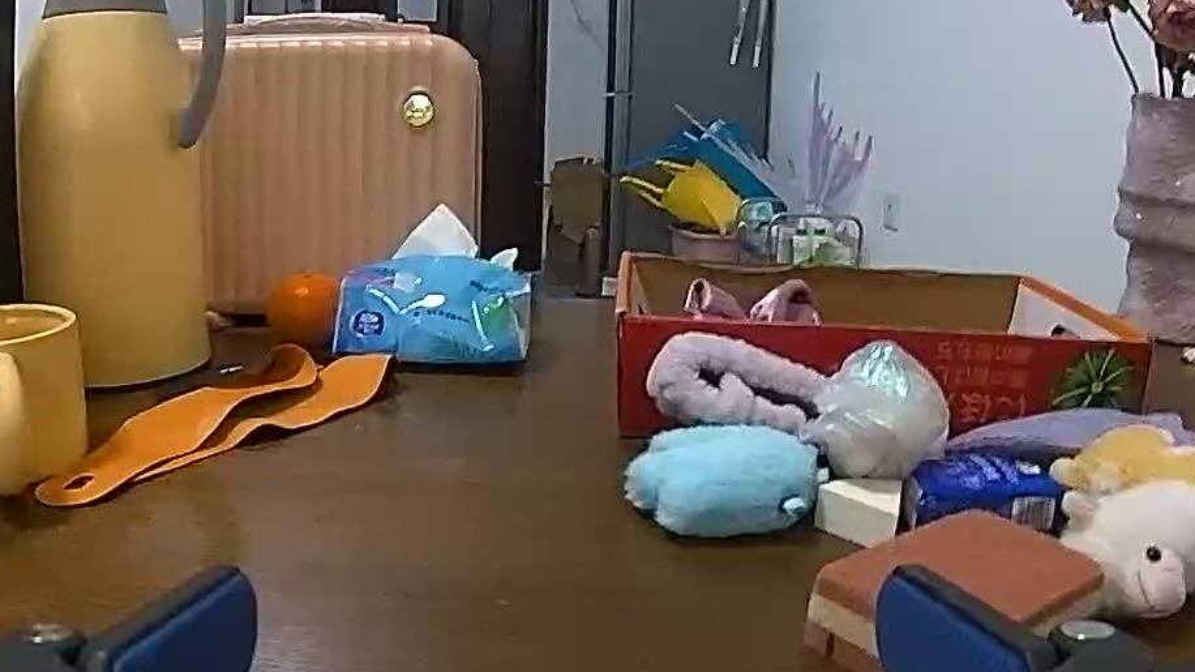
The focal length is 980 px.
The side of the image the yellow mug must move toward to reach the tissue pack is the right.
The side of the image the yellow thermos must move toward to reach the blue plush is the right.
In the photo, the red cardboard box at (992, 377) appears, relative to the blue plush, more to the right.
